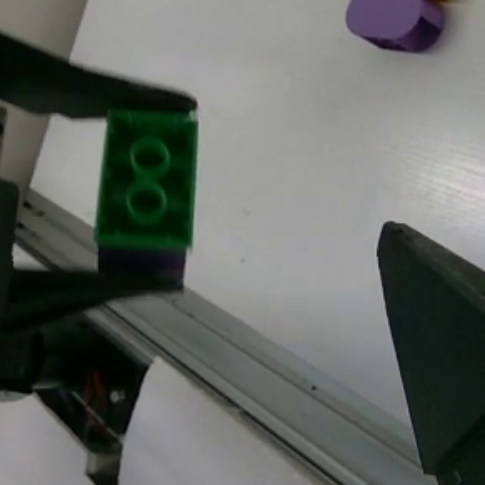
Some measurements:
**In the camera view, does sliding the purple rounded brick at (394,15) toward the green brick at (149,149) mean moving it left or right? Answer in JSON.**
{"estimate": "left"}

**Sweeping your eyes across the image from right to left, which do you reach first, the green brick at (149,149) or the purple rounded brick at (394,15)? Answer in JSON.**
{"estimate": "the purple rounded brick"}

